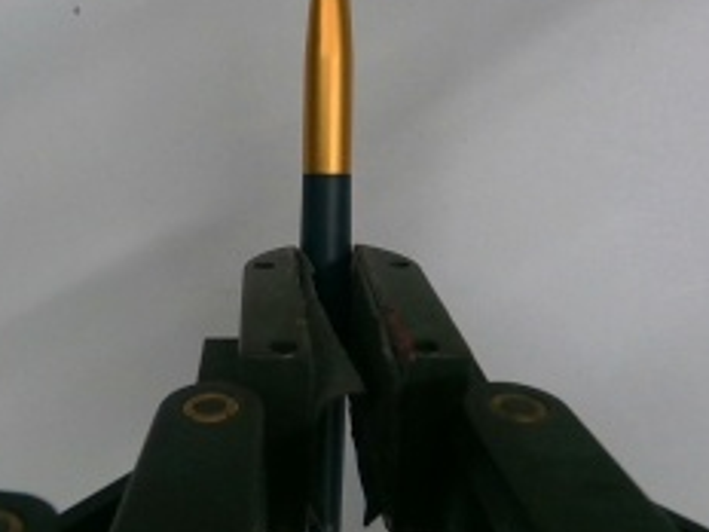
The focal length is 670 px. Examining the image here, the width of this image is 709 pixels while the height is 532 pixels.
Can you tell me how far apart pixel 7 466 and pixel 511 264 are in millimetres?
111

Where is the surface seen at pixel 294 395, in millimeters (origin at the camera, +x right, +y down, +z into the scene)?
(-7, 15, 77)

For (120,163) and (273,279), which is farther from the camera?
(120,163)

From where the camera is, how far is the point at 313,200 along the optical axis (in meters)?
0.095

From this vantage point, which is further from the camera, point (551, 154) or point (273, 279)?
point (551, 154)

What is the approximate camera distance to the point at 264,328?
82 millimetres

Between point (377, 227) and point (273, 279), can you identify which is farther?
point (377, 227)

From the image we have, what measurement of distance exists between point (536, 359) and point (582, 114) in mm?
51

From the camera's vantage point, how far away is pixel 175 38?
136 mm

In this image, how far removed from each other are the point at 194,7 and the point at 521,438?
0.111 m

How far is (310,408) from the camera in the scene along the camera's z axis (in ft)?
0.254

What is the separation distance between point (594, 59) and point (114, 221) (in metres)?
0.105

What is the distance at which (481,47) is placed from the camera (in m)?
0.144

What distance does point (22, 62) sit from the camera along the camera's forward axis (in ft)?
0.434

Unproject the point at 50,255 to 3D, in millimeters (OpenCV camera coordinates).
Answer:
(-63, -2, 130)

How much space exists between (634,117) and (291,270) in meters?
0.088

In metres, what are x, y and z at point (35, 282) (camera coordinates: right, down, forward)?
(-0.066, 0.003, 0.129)

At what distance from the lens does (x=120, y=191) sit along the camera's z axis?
133 millimetres

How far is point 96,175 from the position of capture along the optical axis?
0.435ft

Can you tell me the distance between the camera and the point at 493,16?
14.4cm

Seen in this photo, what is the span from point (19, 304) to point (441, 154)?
0.304 feet
